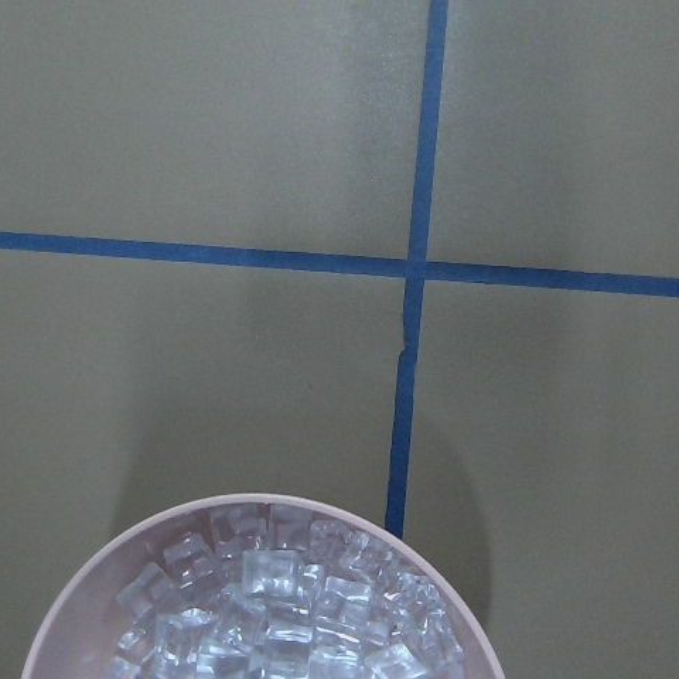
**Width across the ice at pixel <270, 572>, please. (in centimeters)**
2.4 centimeters

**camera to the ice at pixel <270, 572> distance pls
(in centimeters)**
28.6 centimeters

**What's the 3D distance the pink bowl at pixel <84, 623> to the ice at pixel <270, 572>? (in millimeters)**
87 millimeters

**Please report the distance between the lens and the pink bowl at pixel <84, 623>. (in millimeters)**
291 millimeters

